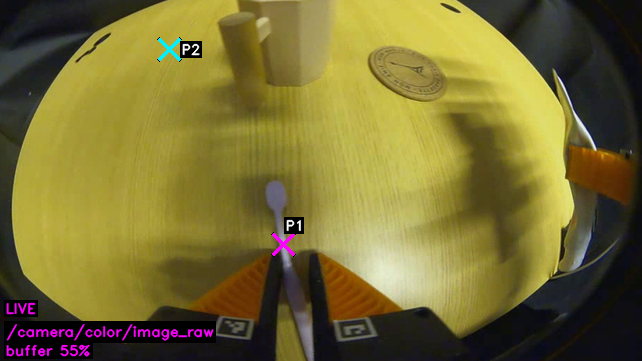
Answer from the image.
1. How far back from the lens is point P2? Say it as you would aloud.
One hundred ninety-eight millimetres.
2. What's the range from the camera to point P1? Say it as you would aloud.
One hundred forty-eight millimetres.
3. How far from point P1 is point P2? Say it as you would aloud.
Three hundred six millimetres.
